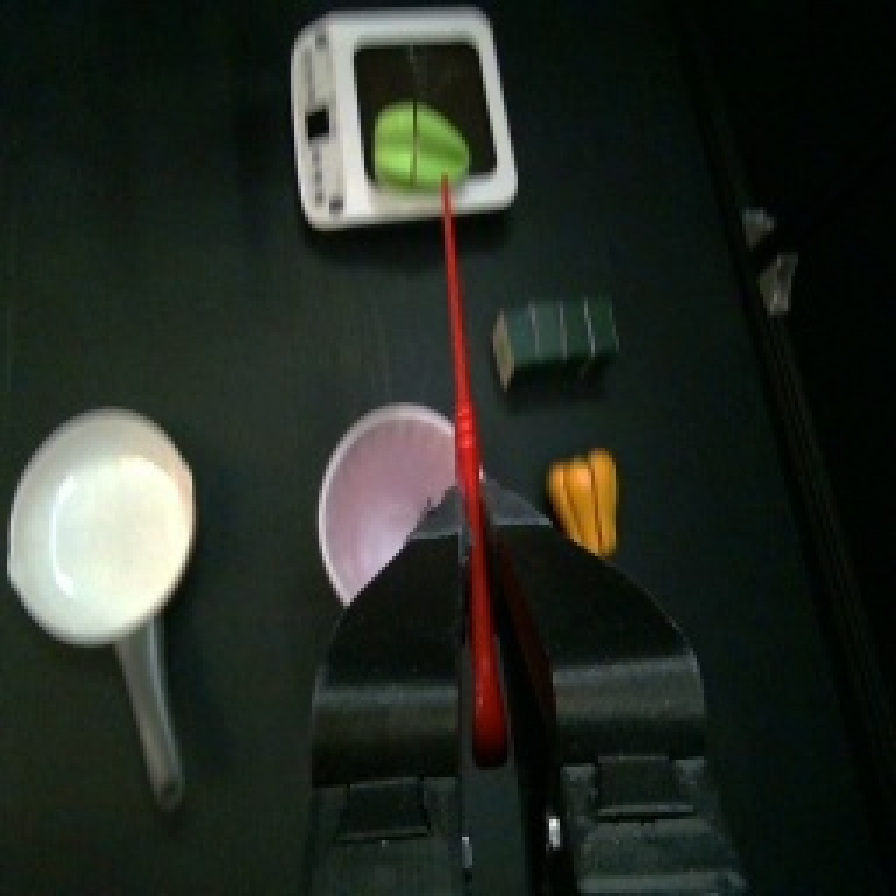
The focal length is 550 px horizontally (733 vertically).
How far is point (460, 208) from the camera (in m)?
0.43
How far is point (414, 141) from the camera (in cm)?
41.1
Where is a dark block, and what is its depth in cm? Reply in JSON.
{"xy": [561, 341], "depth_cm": 41.8}
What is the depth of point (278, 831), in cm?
36.0
